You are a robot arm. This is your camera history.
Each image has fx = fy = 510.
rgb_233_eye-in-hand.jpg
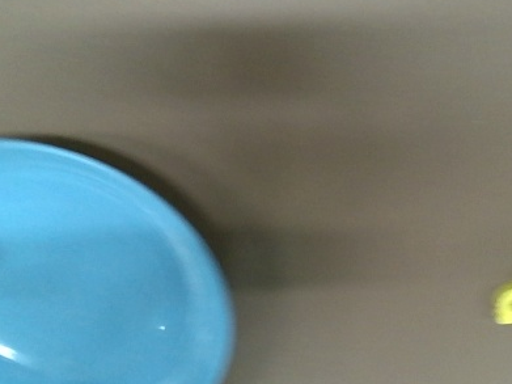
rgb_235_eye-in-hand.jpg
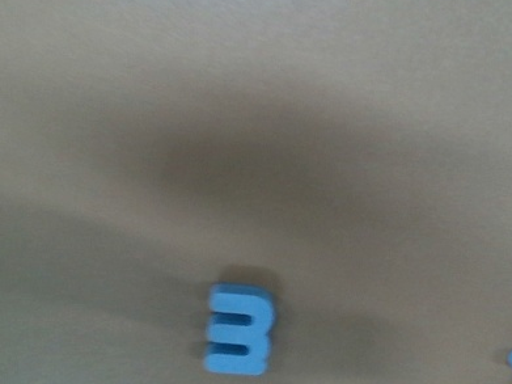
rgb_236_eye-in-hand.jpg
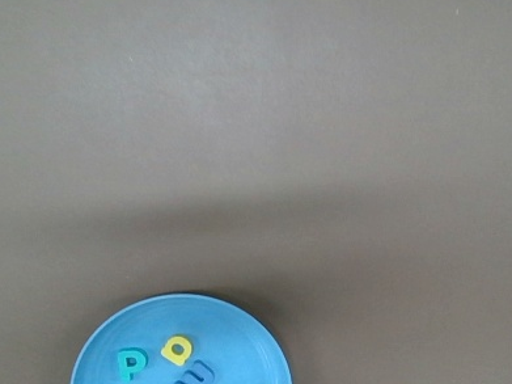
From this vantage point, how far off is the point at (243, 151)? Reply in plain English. Roughly 44.5 cm from the viewpoint.
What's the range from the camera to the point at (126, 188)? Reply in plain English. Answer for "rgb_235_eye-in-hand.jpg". Looks like 17.5 cm.
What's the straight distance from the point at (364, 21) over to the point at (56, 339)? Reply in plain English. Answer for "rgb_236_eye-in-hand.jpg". Approximately 38.9 cm.
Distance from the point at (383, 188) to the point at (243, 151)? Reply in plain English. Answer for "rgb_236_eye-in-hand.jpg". Close to 13.0 cm.
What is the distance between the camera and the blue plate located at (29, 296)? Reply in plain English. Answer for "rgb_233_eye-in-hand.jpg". 27.4 cm or so.
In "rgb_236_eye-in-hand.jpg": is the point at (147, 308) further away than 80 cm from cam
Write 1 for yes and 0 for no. 0
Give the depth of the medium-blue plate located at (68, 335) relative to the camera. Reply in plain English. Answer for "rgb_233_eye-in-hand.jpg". The medium-blue plate located at (68, 335) sits about 28.4 cm away.
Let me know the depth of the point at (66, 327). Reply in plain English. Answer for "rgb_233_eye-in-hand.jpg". Approximately 28.2 cm.
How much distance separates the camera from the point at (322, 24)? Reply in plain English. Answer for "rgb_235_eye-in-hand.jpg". I'd estimate 15.9 cm.
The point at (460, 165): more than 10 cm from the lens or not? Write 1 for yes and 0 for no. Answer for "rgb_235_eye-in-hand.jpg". 1
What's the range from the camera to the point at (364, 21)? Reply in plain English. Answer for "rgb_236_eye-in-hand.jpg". 43.8 cm or so.
